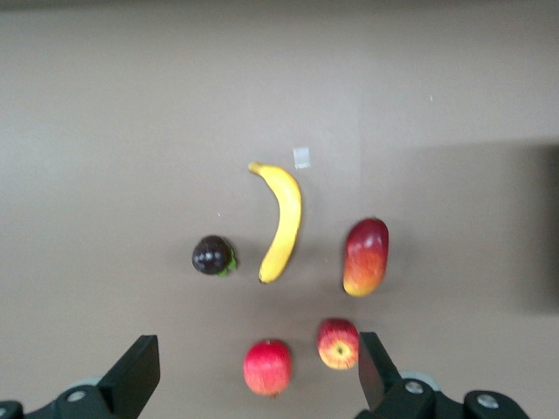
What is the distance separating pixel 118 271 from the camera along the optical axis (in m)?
0.577

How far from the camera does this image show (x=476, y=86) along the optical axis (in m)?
0.499

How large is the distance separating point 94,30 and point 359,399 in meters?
0.744

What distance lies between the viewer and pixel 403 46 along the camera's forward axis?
502mm

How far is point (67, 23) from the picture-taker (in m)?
0.541

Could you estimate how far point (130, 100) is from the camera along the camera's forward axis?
0.545 m

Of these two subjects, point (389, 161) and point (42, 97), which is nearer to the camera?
point (389, 161)

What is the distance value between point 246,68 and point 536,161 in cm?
46.1

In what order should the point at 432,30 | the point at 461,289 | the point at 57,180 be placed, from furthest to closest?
the point at 57,180 > the point at 461,289 > the point at 432,30

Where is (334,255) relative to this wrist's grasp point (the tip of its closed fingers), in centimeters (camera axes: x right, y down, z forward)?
(9.4, 0.5, 38.0)

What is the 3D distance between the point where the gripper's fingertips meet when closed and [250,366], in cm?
38.8

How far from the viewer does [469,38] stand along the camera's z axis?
1.617ft

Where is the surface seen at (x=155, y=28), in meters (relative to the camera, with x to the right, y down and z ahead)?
(-0.200, -0.292, 0.530)

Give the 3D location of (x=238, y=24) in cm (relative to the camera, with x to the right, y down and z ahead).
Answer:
(-6.8, -29.1, 51.9)

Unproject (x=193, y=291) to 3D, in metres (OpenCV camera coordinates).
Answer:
(-0.150, 0.131, 0.569)

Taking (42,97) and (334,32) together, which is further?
(42,97)

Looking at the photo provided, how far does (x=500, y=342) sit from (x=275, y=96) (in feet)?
1.731

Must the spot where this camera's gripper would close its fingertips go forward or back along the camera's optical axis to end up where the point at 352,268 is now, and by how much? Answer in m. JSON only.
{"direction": "forward", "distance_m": 0.333}

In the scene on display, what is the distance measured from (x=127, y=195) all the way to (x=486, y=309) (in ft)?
1.993

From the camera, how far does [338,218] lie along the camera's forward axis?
0.538 meters

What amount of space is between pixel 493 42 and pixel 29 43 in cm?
72.5

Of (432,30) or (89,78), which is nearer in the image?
(432,30)

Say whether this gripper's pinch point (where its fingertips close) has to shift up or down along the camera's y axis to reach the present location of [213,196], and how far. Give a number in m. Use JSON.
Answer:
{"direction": "up", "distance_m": 0.089}

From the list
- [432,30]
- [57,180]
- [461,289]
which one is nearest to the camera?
[432,30]

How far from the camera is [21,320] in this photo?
0.603 metres

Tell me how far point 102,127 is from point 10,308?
0.369 meters

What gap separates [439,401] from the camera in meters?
0.101
